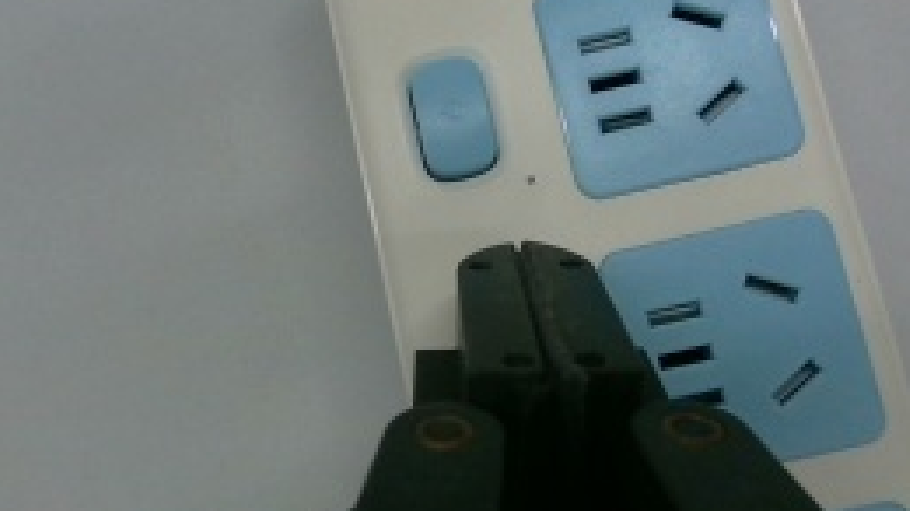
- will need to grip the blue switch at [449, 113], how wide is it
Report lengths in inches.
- 0.5 inches
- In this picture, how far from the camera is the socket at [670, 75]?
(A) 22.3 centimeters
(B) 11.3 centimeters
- B
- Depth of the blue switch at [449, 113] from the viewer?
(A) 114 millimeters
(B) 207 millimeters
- A
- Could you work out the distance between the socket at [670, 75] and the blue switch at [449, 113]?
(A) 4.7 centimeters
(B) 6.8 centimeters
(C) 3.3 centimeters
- C
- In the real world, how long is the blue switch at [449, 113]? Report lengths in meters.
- 0.018 meters
